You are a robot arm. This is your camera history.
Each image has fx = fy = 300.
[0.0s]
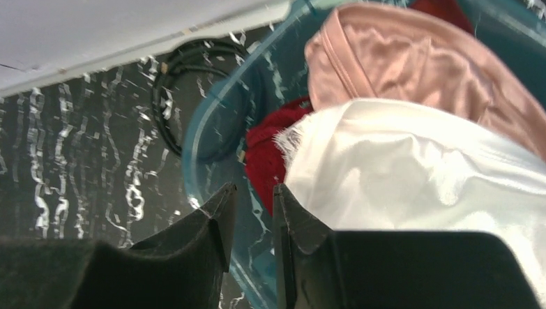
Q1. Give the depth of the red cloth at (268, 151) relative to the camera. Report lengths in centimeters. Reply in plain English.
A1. The distance from the camera to the red cloth at (268, 151) is 26.4 centimetres.

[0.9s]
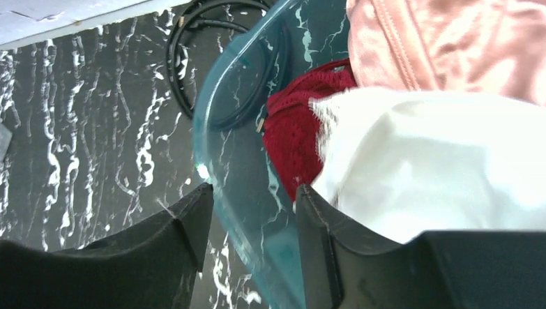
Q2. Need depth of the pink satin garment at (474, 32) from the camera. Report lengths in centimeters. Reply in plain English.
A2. From where the picture was taken, the pink satin garment at (474, 32) is about 16.5 centimetres away.

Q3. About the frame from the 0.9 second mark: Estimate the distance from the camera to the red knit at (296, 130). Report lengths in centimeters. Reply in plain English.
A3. From where the picture was taken, the red knit at (296, 130) is about 22.9 centimetres away.

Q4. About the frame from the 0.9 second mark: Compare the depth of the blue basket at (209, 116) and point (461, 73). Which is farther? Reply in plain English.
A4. Of the blue basket at (209, 116) and point (461, 73), the one sitting further away is the blue basket at (209, 116).

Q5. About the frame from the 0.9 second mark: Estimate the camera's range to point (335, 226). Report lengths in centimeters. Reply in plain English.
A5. From the lens, point (335, 226) is about 8.9 centimetres away.

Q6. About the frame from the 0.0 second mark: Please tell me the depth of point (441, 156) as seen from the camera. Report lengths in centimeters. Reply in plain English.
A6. The camera's distance to point (441, 156) comes out to 16.5 centimetres.

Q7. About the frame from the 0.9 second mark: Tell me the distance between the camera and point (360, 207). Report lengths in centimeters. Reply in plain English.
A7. Along the camera's viewing axis, point (360, 207) is 14.2 centimetres out.

